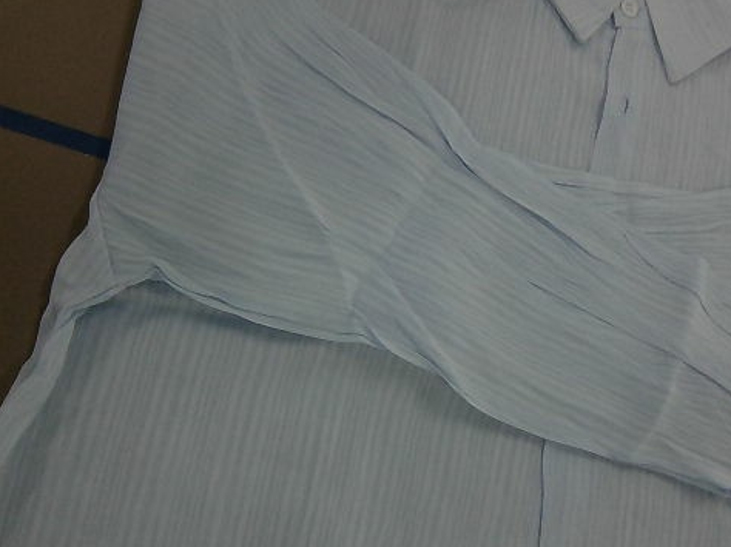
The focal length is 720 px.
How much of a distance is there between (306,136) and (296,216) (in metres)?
0.044

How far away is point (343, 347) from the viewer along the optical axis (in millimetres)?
350

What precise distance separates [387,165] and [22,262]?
0.588ft

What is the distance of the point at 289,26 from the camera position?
381mm

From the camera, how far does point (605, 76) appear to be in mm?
424

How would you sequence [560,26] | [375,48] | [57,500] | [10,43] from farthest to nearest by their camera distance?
1. [560,26]
2. [375,48]
3. [10,43]
4. [57,500]

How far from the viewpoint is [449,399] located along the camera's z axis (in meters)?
0.357

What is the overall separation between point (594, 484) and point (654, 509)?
0.123ft

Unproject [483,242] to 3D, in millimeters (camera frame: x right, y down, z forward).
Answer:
(63, -16, 379)

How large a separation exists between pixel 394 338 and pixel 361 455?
0.058m

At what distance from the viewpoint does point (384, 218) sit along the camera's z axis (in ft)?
1.207

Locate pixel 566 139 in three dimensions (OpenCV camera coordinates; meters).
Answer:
(0.115, -0.077, 0.408)

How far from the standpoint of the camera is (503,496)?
1.158 ft

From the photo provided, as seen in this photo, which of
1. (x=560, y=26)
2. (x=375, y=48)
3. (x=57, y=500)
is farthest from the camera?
(x=560, y=26)

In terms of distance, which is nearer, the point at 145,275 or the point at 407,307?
the point at 145,275

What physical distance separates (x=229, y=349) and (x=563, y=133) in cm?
22.3

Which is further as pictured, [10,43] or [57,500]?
[10,43]

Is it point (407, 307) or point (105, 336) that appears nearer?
point (105, 336)

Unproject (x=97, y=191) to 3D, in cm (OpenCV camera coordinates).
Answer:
(-12.1, -3.7, 33.2)

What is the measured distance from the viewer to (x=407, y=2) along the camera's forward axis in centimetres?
40.1

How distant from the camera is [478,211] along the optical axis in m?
0.382

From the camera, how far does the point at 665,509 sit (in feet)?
1.223
